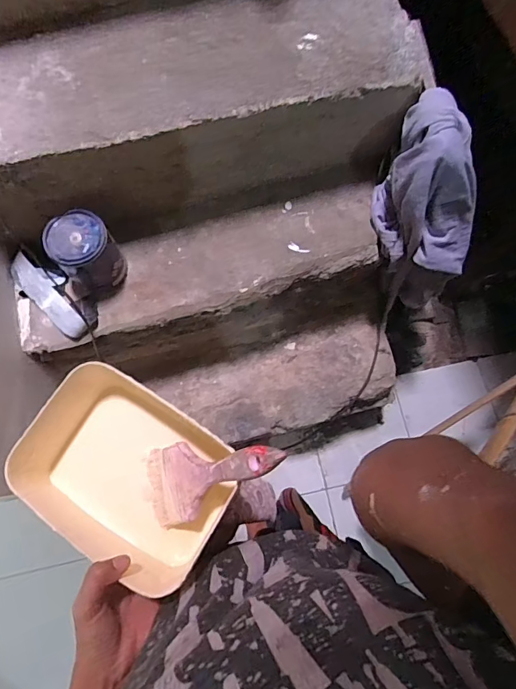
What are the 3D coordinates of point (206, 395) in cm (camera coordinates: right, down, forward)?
(-13.4, 13.4, 114.2)

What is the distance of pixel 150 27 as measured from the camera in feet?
2.408

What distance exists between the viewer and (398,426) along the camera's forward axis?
1417 millimetres

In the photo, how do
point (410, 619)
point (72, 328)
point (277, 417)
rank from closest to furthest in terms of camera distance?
point (410, 619) → point (72, 328) → point (277, 417)

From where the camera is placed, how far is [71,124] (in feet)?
2.242

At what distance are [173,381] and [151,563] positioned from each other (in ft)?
2.576

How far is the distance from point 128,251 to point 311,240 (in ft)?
1.278

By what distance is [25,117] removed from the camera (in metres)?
0.682

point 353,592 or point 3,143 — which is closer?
point 353,592

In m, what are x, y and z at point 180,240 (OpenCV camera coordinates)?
(-0.166, -0.222, 0.928)

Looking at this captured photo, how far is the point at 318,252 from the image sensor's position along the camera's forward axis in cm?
93.3

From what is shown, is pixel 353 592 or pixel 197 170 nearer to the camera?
pixel 353 592

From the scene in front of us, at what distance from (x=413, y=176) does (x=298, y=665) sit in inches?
29.70

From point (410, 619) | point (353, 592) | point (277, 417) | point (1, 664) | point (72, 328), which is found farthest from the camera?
point (1, 664)

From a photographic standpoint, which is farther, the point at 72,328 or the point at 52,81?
the point at 72,328

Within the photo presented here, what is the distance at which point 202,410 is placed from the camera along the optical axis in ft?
3.773

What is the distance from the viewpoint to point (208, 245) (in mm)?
925

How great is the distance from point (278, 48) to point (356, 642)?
0.826m

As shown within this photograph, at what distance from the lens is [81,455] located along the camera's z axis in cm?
118.3

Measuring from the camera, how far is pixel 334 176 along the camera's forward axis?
92.1 centimetres

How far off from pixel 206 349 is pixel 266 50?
2.312 ft

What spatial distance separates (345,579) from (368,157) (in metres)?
0.852

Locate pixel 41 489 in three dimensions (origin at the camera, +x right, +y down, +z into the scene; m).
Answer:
(-0.206, 0.138, 0.414)
